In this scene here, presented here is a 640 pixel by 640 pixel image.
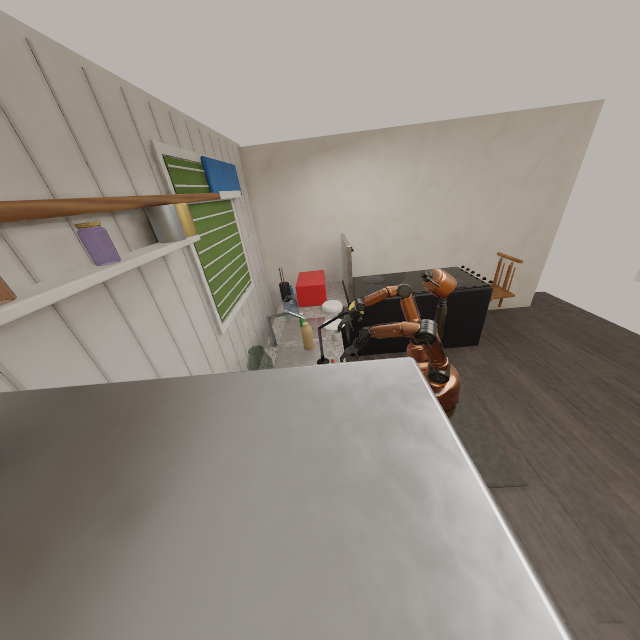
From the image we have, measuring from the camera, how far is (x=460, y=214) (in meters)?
3.660

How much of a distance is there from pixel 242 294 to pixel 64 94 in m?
1.918

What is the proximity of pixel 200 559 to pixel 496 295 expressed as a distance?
15.410 feet

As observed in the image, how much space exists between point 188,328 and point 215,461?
1555mm

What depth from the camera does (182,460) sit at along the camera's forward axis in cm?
41.4

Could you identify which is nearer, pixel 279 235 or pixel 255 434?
pixel 255 434

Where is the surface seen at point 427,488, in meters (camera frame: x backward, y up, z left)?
(-0.338, -0.242, -0.154)

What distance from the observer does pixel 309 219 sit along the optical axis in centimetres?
368.1

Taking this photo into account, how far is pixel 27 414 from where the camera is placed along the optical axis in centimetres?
55.5

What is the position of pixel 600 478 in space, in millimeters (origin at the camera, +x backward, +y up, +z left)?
(-1961, -1318, -2333)

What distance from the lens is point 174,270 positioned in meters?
1.638

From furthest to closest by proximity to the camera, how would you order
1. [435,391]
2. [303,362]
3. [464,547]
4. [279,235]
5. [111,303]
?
1. [279,235]
2. [303,362]
3. [435,391]
4. [111,303]
5. [464,547]

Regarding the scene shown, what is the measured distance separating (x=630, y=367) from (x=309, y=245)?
452.4 centimetres

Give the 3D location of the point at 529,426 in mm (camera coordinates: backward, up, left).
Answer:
(-2412, -1090, -2143)

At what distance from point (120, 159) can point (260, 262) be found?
256.1 centimetres

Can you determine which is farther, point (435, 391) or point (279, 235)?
point (279, 235)

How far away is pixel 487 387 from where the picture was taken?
9.505ft

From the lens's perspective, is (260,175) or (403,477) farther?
(260,175)

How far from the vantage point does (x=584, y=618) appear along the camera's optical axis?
4.511 feet

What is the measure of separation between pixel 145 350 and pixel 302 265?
3012 mm

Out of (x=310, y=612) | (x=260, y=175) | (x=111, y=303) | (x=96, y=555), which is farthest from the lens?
(x=260, y=175)

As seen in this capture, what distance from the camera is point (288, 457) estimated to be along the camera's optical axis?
0.399 m

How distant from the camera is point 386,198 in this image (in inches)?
139.59
